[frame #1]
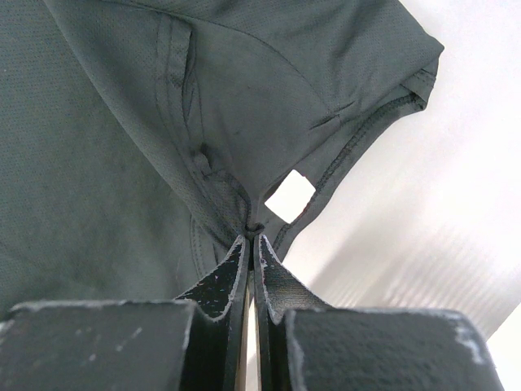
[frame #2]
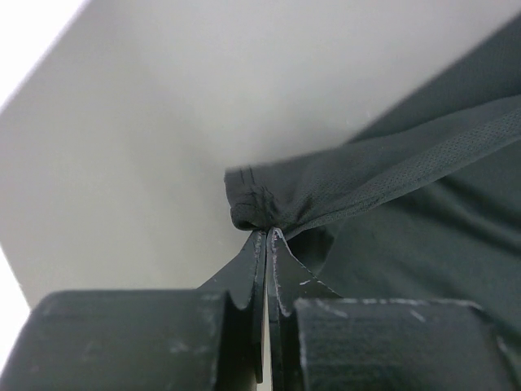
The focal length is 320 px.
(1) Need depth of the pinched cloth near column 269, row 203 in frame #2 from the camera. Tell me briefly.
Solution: Estimated at 7.1 inches.
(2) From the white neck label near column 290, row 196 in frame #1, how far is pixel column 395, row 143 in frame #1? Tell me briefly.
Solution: 3.3 inches
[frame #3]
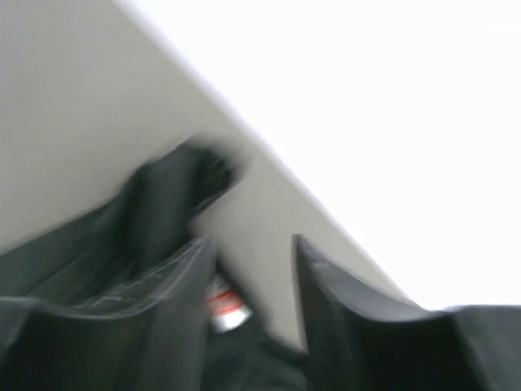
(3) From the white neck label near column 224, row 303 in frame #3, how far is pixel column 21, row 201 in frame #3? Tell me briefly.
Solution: Approximately 4.4 inches.
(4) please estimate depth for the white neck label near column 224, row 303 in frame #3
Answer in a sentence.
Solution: I'd say 7.2 inches.
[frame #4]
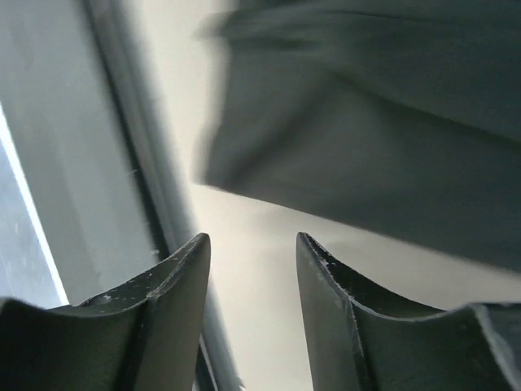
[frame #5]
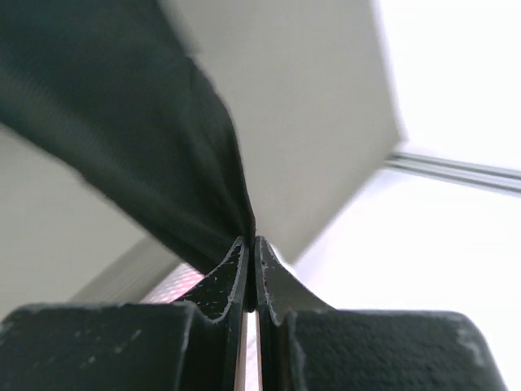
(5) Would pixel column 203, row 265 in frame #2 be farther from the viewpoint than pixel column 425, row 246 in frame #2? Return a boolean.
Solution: True
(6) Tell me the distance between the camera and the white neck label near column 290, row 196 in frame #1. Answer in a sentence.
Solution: The camera is 8.5 inches from the white neck label near column 290, row 196 in frame #1.
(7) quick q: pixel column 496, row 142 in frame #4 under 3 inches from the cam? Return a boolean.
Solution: False
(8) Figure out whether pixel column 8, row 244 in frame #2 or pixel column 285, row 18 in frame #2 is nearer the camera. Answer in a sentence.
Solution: Pixel column 285, row 18 in frame #2 is closer to the camera.
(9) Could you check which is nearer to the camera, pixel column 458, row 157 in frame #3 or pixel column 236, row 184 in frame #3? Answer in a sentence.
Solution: Pixel column 458, row 157 in frame #3 is closest.
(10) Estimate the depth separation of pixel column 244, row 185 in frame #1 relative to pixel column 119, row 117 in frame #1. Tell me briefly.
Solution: 1.4 inches.
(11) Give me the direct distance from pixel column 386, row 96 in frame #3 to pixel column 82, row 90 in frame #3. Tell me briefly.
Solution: Estimated: 6.3 inches.
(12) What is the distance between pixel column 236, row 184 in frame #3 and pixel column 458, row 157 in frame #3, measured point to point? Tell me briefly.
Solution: ~5.2 inches
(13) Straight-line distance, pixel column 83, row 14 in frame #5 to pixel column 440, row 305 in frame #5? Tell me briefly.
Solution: roughly 20.9 inches
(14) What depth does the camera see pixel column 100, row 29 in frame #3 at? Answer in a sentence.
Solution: The depth is 6.9 inches.
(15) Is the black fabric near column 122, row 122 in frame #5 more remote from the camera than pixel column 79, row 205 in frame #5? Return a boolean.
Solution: False
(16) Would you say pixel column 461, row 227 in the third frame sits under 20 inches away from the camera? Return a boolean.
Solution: True
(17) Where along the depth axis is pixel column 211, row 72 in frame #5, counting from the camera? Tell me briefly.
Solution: Somewhere near 14.6 inches.
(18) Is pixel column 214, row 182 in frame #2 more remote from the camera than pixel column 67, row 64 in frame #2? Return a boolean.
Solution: False
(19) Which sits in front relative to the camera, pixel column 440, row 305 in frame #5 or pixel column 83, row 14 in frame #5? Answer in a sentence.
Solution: Pixel column 83, row 14 in frame #5 is nearer the lens.
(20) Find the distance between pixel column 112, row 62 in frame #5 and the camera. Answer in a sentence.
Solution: It's roughly 9.5 inches from the lens.
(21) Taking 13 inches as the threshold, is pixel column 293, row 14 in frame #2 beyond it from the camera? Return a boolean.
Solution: False
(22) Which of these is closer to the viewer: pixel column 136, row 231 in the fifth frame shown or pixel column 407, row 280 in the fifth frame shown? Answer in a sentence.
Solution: It's pixel column 136, row 231 in the fifth frame shown.
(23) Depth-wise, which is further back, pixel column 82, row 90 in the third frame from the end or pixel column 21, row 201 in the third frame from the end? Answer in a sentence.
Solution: The farther one is pixel column 82, row 90 in the third frame from the end.
